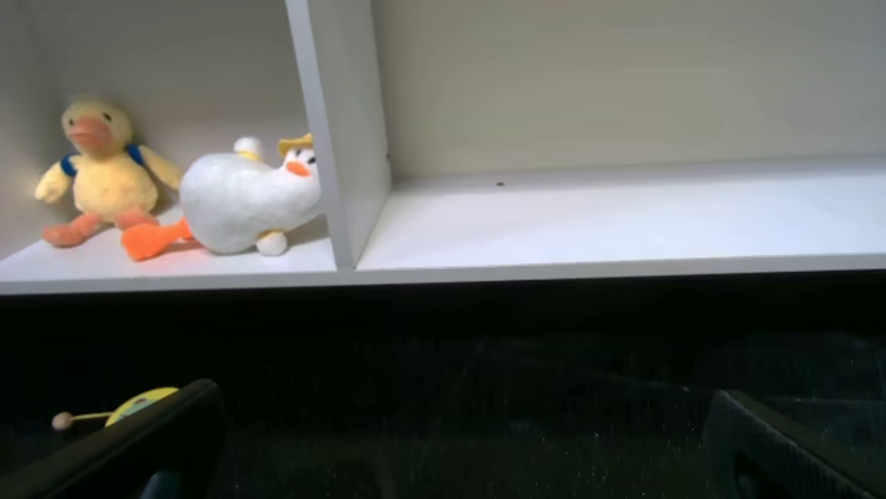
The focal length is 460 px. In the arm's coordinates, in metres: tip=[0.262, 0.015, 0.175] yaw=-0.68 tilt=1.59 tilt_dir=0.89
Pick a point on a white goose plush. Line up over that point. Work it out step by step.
White goose plush: pixel (244, 201)
Spot straight below the gripper: below the image
Gap right in the image: about -0.152 m
Gap up in the image: about 0.234 m
Image right, in the arm's axes = (cos(yaw), sin(yaw)) = (cos(-0.68), sin(-0.68)) = (0.778, -0.629)
Image up, in the arm's axes = (-sin(yaw), cos(yaw)) = (0.629, 0.778)
Move = gap right * image right + gap up * image up = -0.152 * (0.778, -0.629) + 0.234 * (0.629, 0.778) = (0.029, 0.278) m
New position = tip + move = (0.262, 0.015) + (0.029, 0.278) = (0.291, 0.293) m
Distance to move = sqrt(0.029^2 + 0.278^2) = 0.280 m
Already lined up (within 0.02 m)? 0.280 >= 0.02, so no
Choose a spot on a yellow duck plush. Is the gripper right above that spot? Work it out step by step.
Yellow duck plush: pixel (93, 173)
Spot straight below the gripper: below the image
Gap right in the image: about -0.323 m
Gap up in the image: about 0.311 m
Image right, in the arm's axes = (cos(yaw), sin(yaw)) = (cos(-0.68), sin(-0.68)) = (0.778, -0.629)
Image up, in the arm's axes = (-sin(yaw), cos(yaw)) = (0.629, 0.778)
Move = gap right * image right + gap up * image up = -0.323 * (0.778, -0.629) + 0.311 * (0.629, 0.778) = (-0.056, 0.445) m
New position = tip + move = (0.262, 0.015) + (-0.056, 0.445) = (0.206, 0.460) m
Distance to move = sqrt((-0.056)^2 + 0.445^2) = 0.449 m
Lined up (within 0.02 m)? 0.449 >= 0.02, so no
